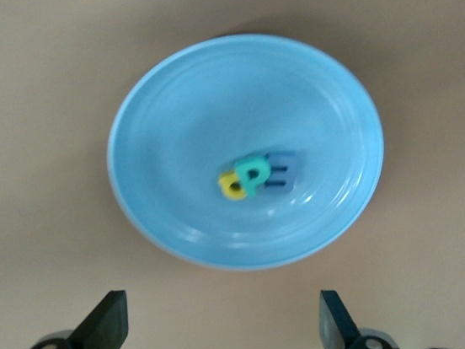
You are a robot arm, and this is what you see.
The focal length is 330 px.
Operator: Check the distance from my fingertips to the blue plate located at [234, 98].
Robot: Distance is 131 mm.
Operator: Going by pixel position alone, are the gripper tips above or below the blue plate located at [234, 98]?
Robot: The gripper tips appear below the blue plate located at [234, 98] in the image.
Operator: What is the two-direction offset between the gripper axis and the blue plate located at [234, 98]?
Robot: It's 3 mm right and 109 mm up in the gripper's frame.
